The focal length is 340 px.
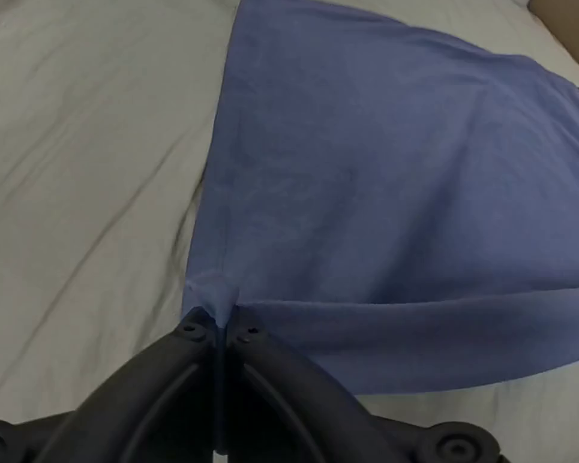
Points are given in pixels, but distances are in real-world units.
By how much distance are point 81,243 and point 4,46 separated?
0.848 feet

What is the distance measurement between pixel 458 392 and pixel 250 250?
0.155 m

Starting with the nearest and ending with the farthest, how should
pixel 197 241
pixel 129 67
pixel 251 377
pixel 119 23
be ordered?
1. pixel 251 377
2. pixel 197 241
3. pixel 129 67
4. pixel 119 23

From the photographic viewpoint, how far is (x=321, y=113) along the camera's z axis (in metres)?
0.261

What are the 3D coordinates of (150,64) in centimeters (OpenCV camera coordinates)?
(-11.8, -14.3, 25.1)

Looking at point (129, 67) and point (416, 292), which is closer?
point (416, 292)

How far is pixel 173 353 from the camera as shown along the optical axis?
0.083 m

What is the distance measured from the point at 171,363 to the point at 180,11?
366 millimetres

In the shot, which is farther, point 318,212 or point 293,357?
point 318,212

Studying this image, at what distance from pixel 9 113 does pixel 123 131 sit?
10.4 centimetres

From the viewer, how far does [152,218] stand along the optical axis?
18.9cm

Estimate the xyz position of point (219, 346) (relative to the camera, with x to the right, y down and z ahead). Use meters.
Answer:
(-0.019, 0.035, 0.097)

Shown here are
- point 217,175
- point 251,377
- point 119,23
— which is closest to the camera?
point 251,377

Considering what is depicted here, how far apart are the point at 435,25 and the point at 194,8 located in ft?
1.231

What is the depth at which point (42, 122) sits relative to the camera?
0.198m

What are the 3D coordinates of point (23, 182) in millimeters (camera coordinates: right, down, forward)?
(-171, -25, 174)

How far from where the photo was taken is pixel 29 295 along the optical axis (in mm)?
147

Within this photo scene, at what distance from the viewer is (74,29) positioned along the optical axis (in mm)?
256

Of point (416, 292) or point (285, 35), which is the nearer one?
point (416, 292)

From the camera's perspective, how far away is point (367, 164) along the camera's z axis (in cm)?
24.5

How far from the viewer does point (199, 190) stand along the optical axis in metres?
0.206

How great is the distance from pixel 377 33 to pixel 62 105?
0.347 meters

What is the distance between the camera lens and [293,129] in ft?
0.807
